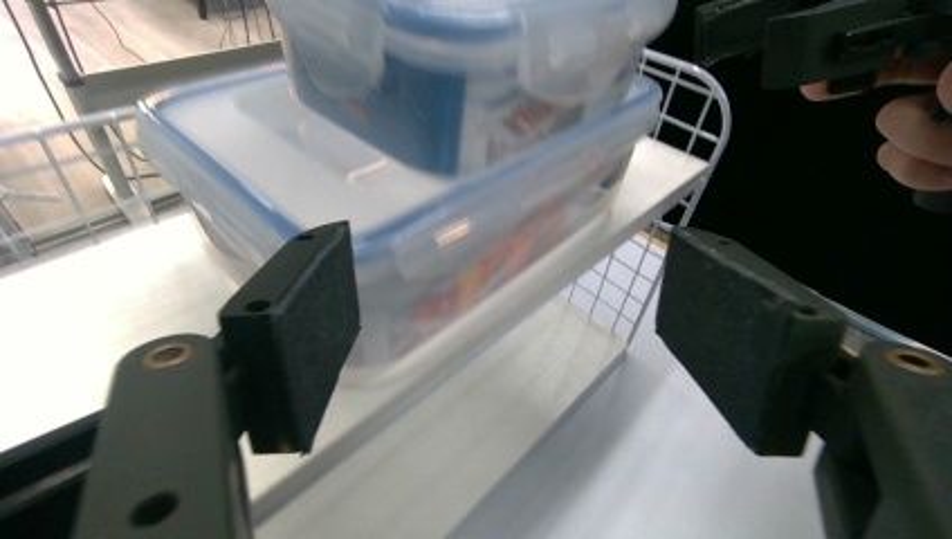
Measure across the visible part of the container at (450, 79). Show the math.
True span ~ 13.0 cm
Edges: (295, 89), (625, 89)
Span in the image = 625 - 295 = 330 px
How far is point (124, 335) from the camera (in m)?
0.18
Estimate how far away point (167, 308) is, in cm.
19.2
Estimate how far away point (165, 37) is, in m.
2.35
